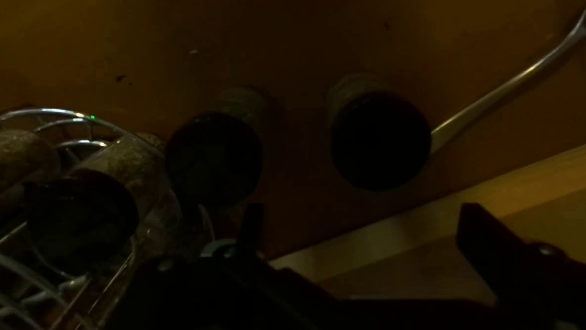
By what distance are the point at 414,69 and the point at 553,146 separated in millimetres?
116

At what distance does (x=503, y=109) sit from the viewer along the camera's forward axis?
244mm

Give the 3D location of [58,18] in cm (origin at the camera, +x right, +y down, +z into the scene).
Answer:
(-14.9, -9.3, 23.2)

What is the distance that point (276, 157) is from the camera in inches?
10.37

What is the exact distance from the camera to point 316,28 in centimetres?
22.9

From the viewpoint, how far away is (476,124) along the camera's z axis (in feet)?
0.82

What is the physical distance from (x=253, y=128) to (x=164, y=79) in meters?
0.10

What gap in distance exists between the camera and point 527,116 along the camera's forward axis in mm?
246

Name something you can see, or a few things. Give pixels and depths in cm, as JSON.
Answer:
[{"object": "metal utensil", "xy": [510, 86], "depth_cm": 23.7}]

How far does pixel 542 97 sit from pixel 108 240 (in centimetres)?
27.3

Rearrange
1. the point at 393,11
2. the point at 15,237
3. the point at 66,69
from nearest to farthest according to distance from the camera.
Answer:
the point at 15,237 < the point at 393,11 < the point at 66,69

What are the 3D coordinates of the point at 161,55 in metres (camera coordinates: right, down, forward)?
(-0.086, -0.072, 0.238)

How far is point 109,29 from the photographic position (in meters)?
0.23

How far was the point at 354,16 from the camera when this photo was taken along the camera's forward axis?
8.87 inches

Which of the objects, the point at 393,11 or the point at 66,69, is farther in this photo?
the point at 66,69

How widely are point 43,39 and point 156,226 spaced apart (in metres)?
0.14

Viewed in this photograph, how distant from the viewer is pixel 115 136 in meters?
0.25

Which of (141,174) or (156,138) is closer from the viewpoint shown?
(141,174)
